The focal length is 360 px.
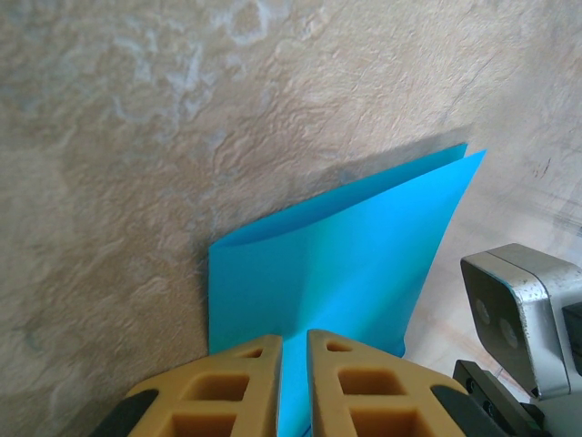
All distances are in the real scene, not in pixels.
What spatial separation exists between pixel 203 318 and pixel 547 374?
11.0 cm

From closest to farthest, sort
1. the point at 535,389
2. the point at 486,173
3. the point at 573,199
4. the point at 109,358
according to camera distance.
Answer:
the point at 109,358
the point at 535,389
the point at 486,173
the point at 573,199

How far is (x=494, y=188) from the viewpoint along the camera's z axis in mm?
159

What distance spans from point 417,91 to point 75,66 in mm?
74

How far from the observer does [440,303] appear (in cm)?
18.2

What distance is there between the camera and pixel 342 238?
88 mm

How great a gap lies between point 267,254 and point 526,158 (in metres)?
0.161

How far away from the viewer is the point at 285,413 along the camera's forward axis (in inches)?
4.47

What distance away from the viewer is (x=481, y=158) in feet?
0.405

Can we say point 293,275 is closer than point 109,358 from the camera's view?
No

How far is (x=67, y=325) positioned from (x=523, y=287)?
0.392ft

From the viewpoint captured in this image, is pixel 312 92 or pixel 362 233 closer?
pixel 312 92

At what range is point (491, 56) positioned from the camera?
0.104 m

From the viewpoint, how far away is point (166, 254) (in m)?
0.059

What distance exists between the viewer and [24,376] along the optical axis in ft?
0.169

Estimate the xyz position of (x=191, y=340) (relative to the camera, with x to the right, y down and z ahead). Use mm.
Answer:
(-19, 25, 72)

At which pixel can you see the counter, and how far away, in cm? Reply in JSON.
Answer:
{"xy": [137, 137], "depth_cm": 4.8}

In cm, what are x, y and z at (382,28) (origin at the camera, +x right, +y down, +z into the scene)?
(1.9, -3.7, 6.9)
